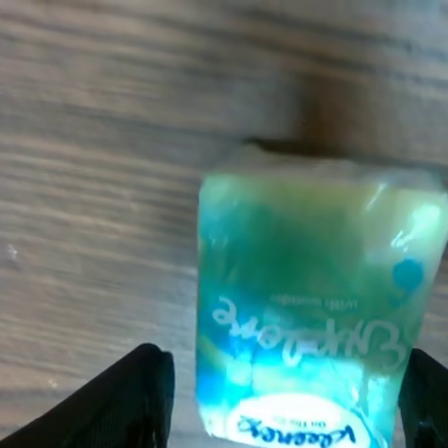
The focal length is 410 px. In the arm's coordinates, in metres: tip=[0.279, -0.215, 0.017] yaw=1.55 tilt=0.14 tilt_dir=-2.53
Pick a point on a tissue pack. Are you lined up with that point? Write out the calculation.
Tissue pack: pixel (317, 299)
Where the gripper would land: (277, 367)
Offset right in the picture: about 0.008 m
Offset up in the picture: about 0.024 m
Picture right, in the arm's axes = (cos(yaw), sin(yaw)) = (cos(1.55), sin(1.55)) = (0.021, 1.000)
Picture up, in the arm's axes = (-sin(yaw), cos(yaw)) = (-1.000, 0.021)
Move = offset right * picture right + offset up * picture up = 0.008 * (0.021, 1.000) + 0.024 * (-1.000, 0.021) = (-0.024, 0.009) m
Target = tip + move = (0.279, -0.215) + (-0.024, 0.009) = (0.255, -0.206) m
Distance to move = sqrt((-0.024)^2 + 0.009^2) = 0.026 m
Lined up (within 0.02 m)? 0.026 >= 0.02, so no
